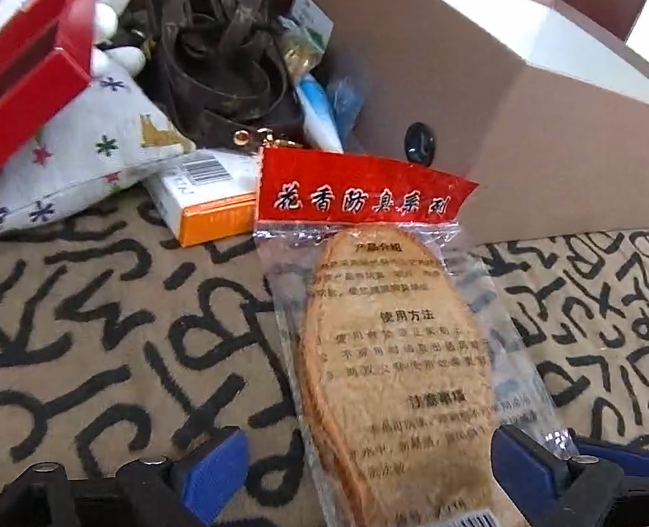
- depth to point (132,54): 23.5 centimeters.
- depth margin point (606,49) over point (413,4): 17.6 centimeters.
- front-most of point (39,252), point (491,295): Point (39,252).
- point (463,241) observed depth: 25.5 centimeters.
